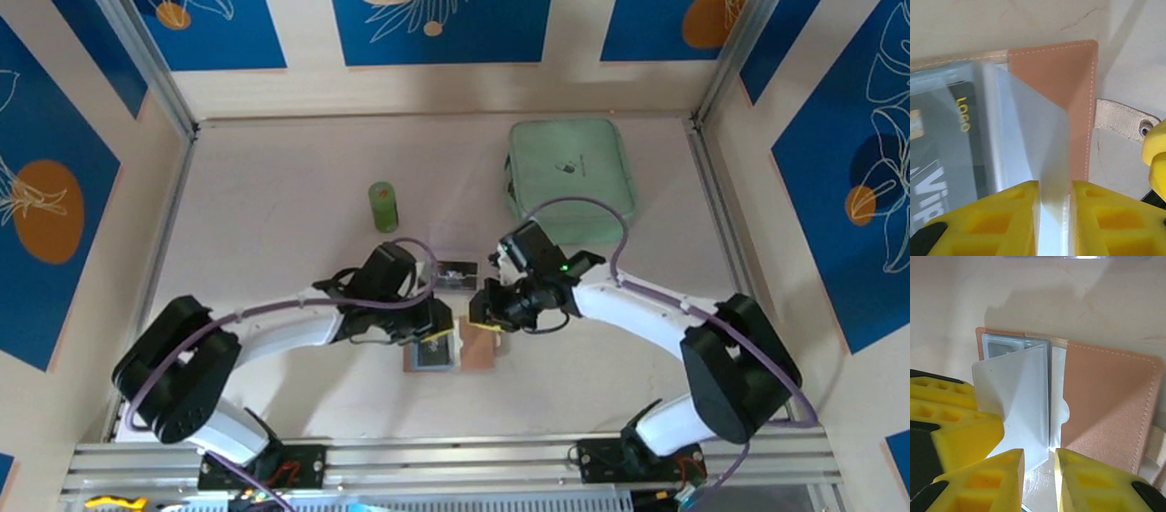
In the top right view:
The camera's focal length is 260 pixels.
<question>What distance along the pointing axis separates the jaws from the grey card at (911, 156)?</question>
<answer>7 millimetres</answer>
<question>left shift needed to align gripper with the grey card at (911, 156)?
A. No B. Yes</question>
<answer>B.</answer>
